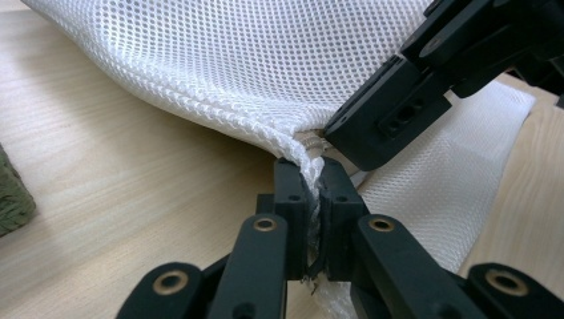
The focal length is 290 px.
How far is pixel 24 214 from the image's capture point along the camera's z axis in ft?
0.459

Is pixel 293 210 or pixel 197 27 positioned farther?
pixel 197 27

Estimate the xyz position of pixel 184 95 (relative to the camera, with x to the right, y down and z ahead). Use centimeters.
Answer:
(-4.8, -3.2, 14.3)

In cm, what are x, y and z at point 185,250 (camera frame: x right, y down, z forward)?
(-5.0, 4.8, 15.1)

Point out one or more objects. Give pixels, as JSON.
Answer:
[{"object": "mesh bag", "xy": [266, 73]}]

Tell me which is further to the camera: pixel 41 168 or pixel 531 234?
pixel 531 234

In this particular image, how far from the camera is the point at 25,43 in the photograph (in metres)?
0.262

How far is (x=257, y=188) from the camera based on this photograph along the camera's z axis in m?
0.188

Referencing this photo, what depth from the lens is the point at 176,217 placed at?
0.535ft

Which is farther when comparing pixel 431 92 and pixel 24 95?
pixel 24 95

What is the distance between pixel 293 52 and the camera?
0.588ft

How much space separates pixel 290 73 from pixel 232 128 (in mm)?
69

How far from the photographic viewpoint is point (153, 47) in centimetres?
18.2

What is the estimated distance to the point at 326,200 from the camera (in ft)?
0.270

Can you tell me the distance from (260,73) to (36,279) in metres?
0.152

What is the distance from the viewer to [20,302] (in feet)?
0.402

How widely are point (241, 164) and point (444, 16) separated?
0.464 ft

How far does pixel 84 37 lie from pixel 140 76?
0.061 m
